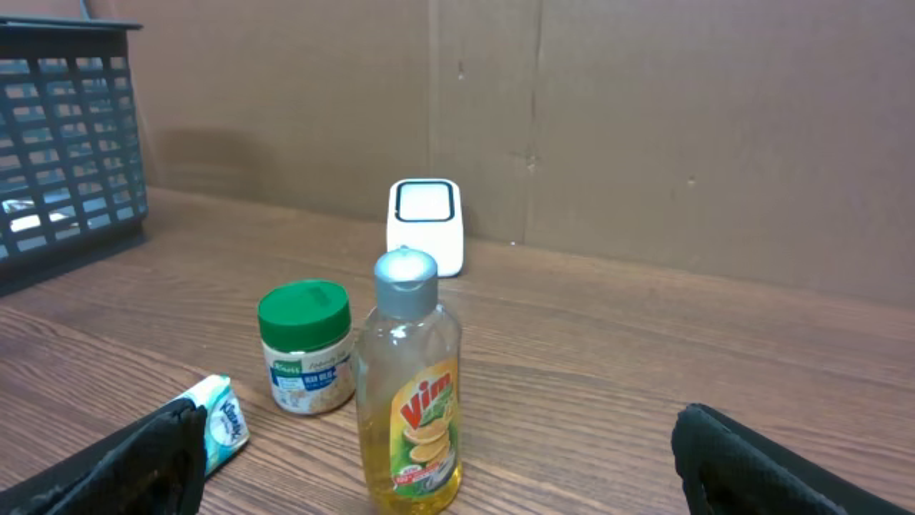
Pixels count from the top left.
left/right shift for the green-lidded jar at column 303, row 309:
10.9 cm to the left
the yellow bottle at column 408, row 345 forward offset from the gripper tips along the approach axis:
11.7 cm
tool tip to the green-lidded jar at column 303, row 309 along axis:
21.5 cm
the yellow bottle at column 408, row 345 left or right of hand:
left
